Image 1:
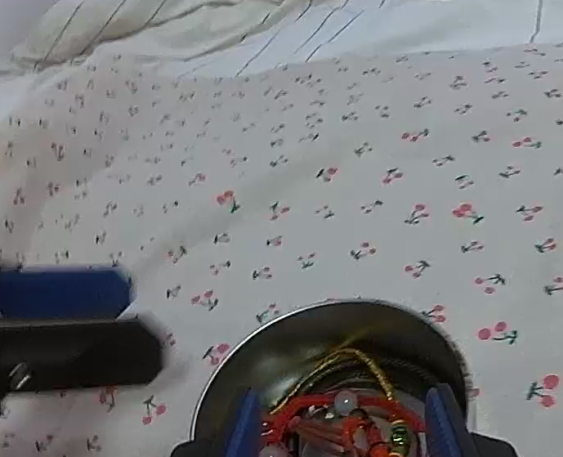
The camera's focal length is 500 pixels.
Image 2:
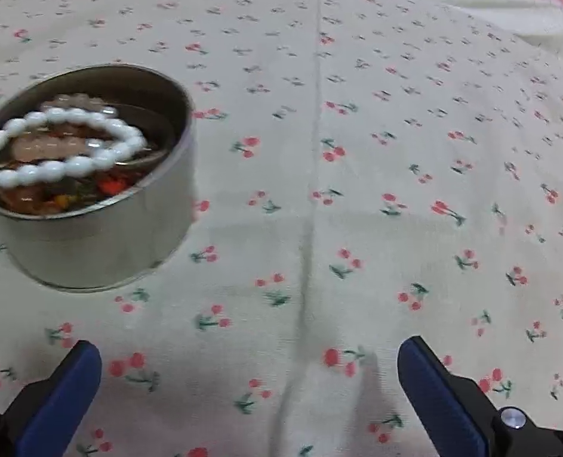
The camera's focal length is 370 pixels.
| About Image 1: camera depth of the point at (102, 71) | 58 centimetres |
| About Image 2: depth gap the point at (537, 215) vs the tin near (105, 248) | 7 centimetres |
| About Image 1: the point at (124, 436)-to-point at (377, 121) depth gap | 14 centimetres |
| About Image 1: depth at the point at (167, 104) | 59 centimetres |
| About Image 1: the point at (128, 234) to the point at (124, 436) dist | 17 centimetres |
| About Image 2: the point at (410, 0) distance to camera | 37 centimetres |
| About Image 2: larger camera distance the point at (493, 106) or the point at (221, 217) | the point at (493, 106) |
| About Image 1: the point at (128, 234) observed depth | 36 centimetres |
